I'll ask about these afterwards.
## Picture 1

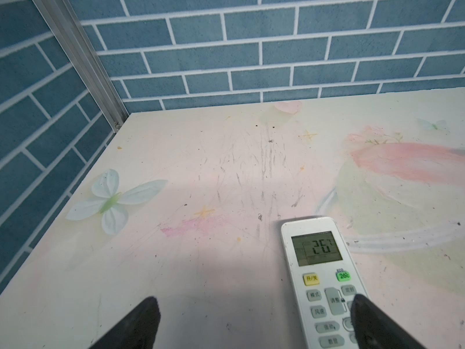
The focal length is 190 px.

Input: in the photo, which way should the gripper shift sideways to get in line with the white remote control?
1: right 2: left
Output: 1
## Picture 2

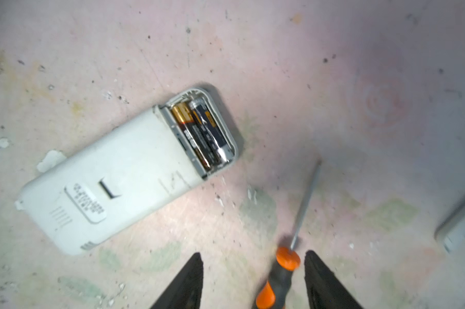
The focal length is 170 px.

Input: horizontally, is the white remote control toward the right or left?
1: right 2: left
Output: 2
